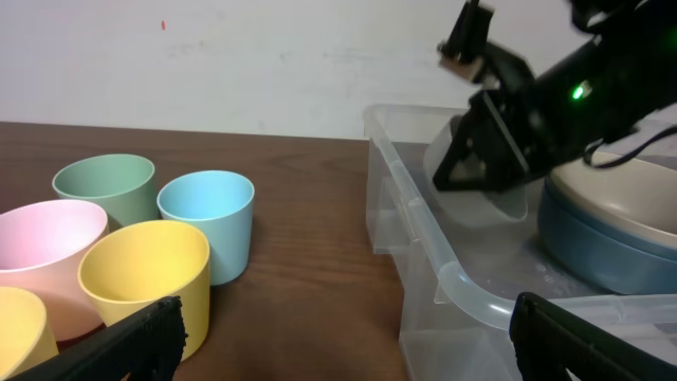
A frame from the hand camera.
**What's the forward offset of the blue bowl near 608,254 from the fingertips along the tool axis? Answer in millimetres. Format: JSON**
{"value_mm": 175}

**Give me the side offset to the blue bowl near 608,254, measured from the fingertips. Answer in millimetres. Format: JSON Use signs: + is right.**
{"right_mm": 237}

